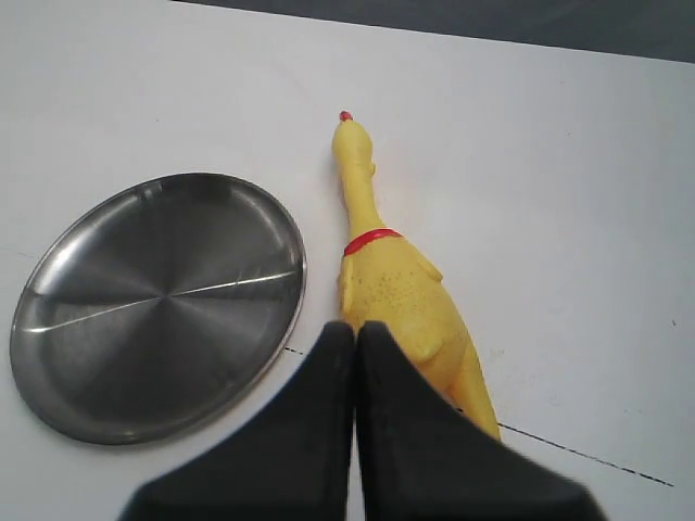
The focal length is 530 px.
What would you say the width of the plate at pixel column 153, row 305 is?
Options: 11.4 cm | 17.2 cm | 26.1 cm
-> 26.1 cm
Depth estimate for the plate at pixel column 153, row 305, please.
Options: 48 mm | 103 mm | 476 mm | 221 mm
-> 476 mm
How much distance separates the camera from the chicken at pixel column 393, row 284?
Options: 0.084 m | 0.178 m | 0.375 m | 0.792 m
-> 0.375 m
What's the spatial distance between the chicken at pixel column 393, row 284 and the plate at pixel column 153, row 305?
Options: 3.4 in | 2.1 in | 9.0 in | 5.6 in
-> 9.0 in
